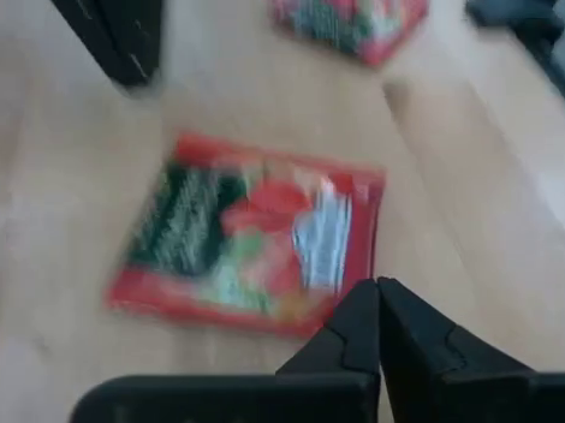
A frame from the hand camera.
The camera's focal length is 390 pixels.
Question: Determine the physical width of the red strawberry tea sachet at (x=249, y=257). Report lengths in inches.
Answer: ~3.1 inches.

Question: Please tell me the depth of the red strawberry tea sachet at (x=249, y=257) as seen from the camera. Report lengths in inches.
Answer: ~4.9 inches.

